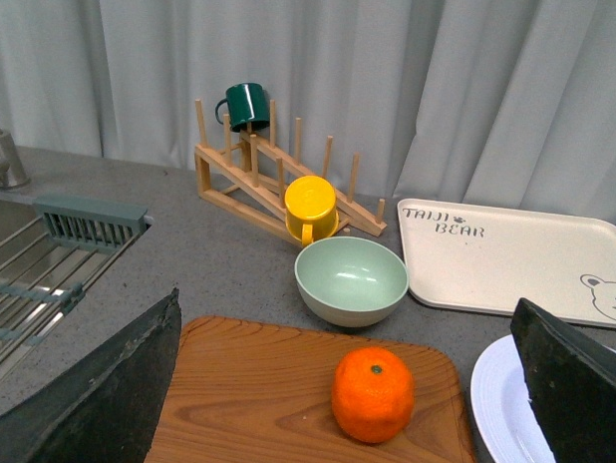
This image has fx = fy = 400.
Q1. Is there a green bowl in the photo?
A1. Yes, there is a green bowl in the photo.

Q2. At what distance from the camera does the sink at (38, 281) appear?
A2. approximately 0.603 metres

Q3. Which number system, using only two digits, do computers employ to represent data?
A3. The binary system.

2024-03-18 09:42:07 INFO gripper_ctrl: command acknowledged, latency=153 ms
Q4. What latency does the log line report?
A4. The log line reports a latency of 153 ms.

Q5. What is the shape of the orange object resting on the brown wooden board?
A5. The orange object is round, much like a ball.

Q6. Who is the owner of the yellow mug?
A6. The photo cannot tell.

